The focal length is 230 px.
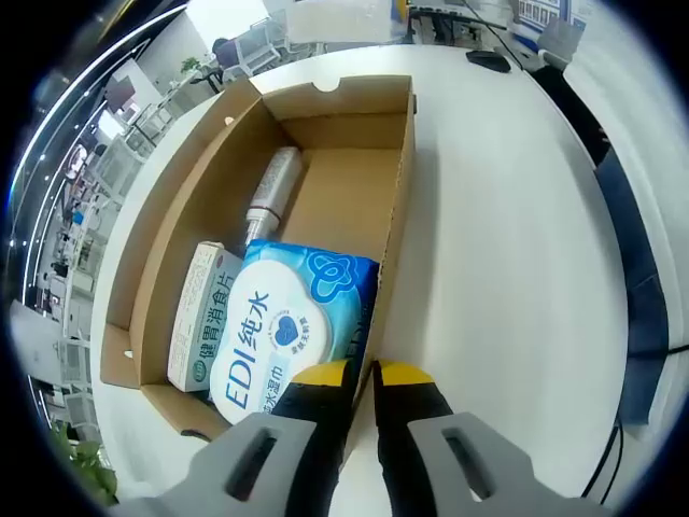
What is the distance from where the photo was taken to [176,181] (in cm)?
22.6

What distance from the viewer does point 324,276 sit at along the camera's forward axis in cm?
13.1

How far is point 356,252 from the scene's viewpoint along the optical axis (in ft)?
0.614

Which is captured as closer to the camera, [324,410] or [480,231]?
[324,410]

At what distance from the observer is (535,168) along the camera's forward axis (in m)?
0.183

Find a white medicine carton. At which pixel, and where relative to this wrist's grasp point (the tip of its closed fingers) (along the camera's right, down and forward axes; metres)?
[198, 318], offset (-0.110, -0.009, 0.004)

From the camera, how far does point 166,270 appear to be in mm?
123

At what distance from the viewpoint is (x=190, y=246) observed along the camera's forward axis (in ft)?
0.468

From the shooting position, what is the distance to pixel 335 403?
68mm

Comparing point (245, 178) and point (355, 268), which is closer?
point (355, 268)

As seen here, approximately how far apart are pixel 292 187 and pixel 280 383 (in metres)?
0.187

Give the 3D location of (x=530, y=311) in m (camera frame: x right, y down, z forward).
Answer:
(0.140, 0.042, 0.142)

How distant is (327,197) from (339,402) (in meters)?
0.185

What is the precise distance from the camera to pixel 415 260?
0.585ft

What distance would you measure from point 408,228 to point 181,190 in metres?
0.291

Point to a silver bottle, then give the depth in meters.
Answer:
(269, 194), 0.195 meters

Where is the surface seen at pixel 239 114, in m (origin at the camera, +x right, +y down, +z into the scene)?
(-0.142, -0.174, 0.203)

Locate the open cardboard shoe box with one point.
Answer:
[399,205]

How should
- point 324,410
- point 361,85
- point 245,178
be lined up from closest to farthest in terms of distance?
1. point 324,410
2. point 361,85
3. point 245,178

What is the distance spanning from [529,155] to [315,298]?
0.277 meters
